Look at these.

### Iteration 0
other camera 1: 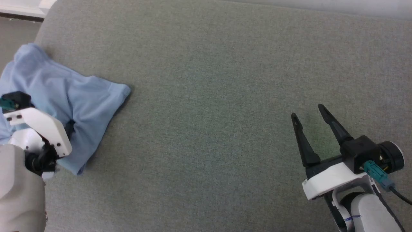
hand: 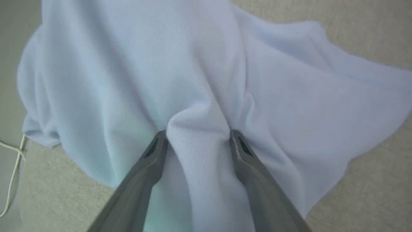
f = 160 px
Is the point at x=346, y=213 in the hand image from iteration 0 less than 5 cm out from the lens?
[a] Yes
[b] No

[b] No


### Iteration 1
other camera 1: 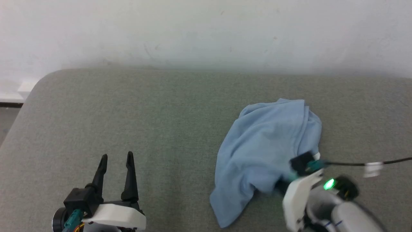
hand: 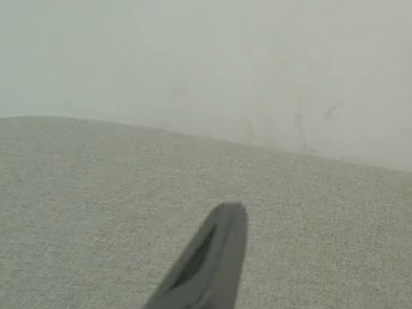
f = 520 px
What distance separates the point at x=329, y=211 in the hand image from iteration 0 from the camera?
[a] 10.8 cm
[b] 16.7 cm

[a] 10.8 cm

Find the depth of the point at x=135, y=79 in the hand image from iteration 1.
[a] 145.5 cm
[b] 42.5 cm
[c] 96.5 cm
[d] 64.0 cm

[d] 64.0 cm

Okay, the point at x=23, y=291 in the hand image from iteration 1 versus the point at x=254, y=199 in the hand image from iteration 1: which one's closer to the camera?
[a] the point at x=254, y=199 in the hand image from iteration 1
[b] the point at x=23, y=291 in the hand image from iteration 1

[b] the point at x=23, y=291 in the hand image from iteration 1

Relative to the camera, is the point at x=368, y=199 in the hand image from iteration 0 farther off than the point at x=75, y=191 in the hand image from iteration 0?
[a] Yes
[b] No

[b] No

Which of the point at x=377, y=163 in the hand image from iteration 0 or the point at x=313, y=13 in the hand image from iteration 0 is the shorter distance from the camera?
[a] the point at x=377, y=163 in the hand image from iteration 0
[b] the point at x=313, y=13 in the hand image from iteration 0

[a] the point at x=377, y=163 in the hand image from iteration 0

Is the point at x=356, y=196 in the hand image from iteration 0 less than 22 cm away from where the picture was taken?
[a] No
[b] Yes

[b] Yes

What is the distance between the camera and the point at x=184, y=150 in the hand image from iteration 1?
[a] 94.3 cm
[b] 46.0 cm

[b] 46.0 cm

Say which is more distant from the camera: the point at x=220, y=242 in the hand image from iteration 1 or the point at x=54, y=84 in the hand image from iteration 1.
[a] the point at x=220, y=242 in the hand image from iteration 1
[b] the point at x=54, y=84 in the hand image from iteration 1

[b] the point at x=54, y=84 in the hand image from iteration 1

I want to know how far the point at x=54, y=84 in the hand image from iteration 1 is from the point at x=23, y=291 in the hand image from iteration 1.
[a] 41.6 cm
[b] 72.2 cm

[a] 41.6 cm

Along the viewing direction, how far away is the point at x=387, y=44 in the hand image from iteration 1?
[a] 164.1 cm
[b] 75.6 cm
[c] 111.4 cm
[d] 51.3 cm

[d] 51.3 cm

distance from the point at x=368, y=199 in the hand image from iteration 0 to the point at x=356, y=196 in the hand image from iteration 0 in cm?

0.9 cm.

